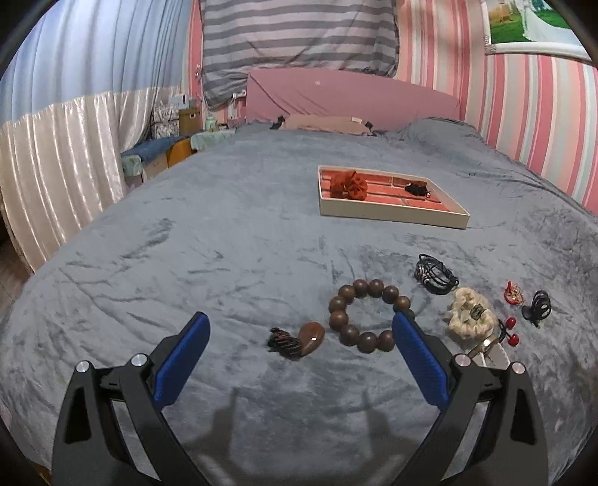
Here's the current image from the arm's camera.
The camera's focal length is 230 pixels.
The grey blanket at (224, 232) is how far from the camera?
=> 36.0 cm.
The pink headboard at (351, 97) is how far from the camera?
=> 163.6 cm.
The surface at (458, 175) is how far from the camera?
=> 80.3 cm.
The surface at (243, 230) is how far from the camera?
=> 36.5 cm.
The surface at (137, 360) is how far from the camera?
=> 6.1 cm.
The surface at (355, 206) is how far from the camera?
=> 40.4 cm.
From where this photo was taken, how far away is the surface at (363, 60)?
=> 147.4 cm.
